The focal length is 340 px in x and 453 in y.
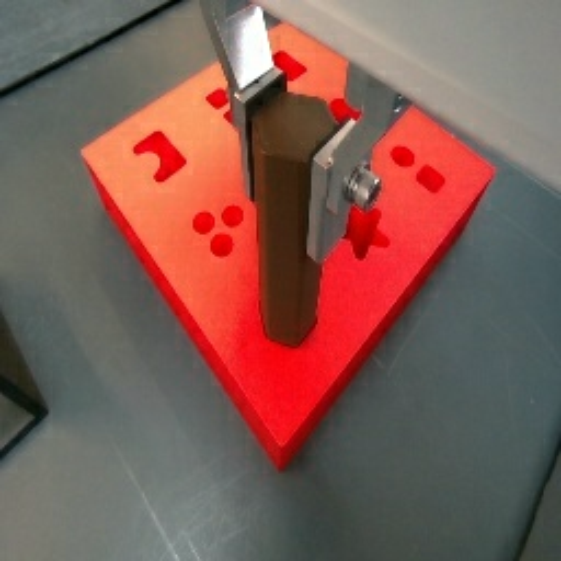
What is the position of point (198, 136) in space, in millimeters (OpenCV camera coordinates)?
(-60, -85, 271)

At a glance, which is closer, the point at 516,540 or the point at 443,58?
the point at 443,58

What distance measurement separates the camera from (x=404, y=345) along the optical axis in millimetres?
251

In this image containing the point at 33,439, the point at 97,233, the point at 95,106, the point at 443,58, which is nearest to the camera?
the point at 443,58

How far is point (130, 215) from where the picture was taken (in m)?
0.23

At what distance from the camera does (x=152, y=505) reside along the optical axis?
0.20 m

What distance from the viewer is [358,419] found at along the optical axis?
228 mm

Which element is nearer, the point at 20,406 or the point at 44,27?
the point at 20,406

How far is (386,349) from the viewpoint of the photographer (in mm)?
250

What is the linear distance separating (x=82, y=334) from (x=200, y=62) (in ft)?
0.89

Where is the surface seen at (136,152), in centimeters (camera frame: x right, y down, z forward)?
(-10.8, -7.6, 26.9)

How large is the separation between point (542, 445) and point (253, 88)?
24.8 centimetres

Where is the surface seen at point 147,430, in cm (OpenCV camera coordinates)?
(-8.3, 7.4, 22.3)

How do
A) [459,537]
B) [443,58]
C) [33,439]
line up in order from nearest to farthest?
[443,58] → [459,537] → [33,439]

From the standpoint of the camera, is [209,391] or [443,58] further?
[209,391]

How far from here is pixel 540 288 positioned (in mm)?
275

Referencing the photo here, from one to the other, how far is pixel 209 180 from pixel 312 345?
12.1 centimetres

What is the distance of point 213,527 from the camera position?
0.657ft

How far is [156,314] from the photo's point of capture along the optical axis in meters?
0.26

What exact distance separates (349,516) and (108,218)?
0.26m

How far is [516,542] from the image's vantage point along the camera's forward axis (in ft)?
0.65

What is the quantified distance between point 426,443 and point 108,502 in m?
0.20

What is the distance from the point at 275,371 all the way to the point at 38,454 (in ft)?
0.52
